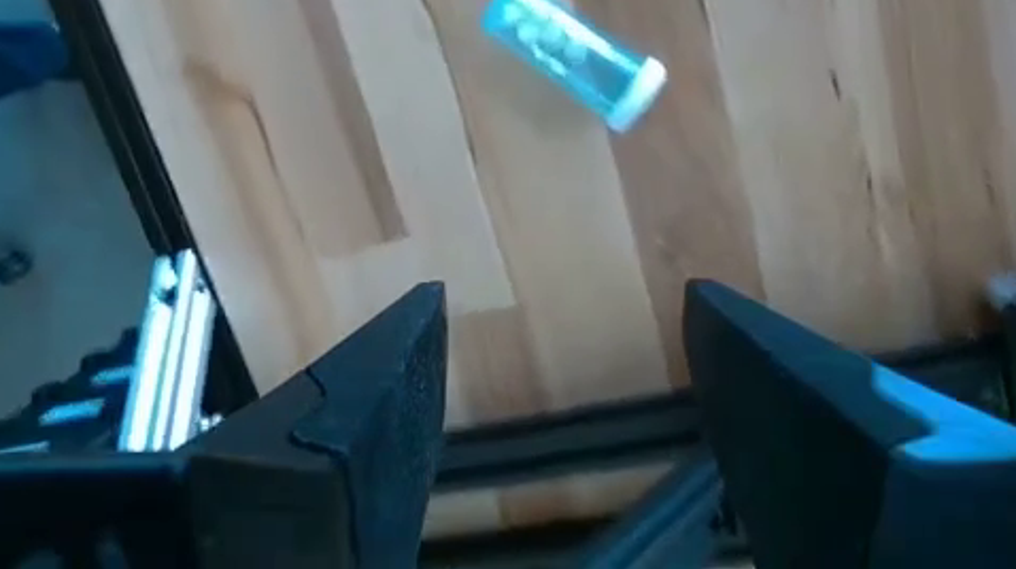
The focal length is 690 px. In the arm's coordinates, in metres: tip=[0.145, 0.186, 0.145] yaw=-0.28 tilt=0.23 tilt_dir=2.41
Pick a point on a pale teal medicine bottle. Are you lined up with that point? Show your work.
Pale teal medicine bottle: at (608, 75)
Spot straight below the gripper: (627, 130)
Error right in the image ~ -0.006 m
Error up in the image ~ 0.022 m
Image right, in the arm's axes = (cos(yaw), sin(yaw)) = (cos(-0.28), sin(-0.28)) = (0.961, -0.276)
Image up, in the arm's axes = (-sin(yaw), cos(yaw)) = (0.276, 0.961)
Move = error right * image right + error up * image up = -0.006 * (0.961, -0.276) + 0.022 * (0.276, 0.961) = (0.000, 0.023) m
New position = tip + move = (0.145, 0.186) + (0.000, 0.023) = (0.145, 0.209) m
Length of the move = sqrt(0.000**2 + 0.023**2) = 0.023 m
Lined up (within 0.02 m)? 0.023 >= 0.02, so no
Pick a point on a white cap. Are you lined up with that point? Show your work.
White cap: at (651, 75)
Spot straight below the gripper: (627, 130)
Error right in the image ~ 0.009 m
Error up in the image ~ 0.022 m
Image right, in the arm's axes = (cos(yaw), sin(yaw)) = (cos(-0.28), sin(-0.28)) = (0.961, -0.276)
Image up, in the arm's axes = (-sin(yaw), cos(yaw)) = (0.276, 0.961)
Move = error right * image right + error up * image up = 0.009 * (0.961, -0.276) + 0.022 * (0.276, 0.961) = (0.015, 0.019) m
New position = tip + move = (0.145, 0.186) + (0.015, 0.019) = (0.160, 0.205) m
Length of the move = sqrt(0.015**2 + 0.019**2) = 0.024 m
Lined up (within 0.02 m)? 0.024 >= 0.02, so no
